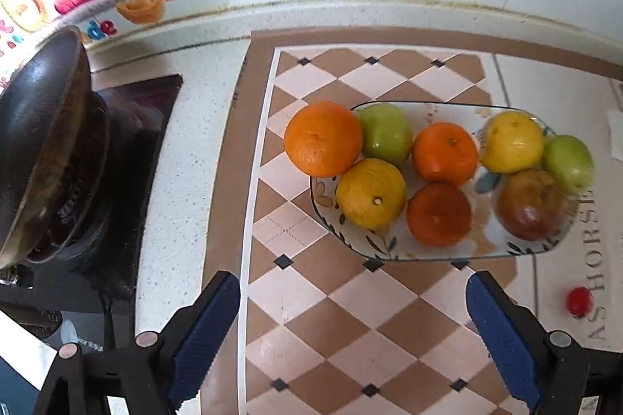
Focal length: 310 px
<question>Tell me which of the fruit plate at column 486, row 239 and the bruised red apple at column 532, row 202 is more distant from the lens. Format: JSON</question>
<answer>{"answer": "fruit plate"}</answer>
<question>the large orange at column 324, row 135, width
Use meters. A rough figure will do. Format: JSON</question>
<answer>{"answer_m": 0.06}</answer>
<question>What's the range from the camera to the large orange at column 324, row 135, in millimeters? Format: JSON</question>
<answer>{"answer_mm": 241}</answer>
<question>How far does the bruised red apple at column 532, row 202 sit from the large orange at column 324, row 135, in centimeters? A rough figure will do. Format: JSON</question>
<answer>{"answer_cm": 18}</answer>
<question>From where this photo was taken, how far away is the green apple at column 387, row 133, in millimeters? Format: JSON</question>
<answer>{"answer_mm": 268}</answer>
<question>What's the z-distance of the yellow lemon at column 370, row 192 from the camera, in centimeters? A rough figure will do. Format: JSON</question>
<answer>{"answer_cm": 24}</answer>
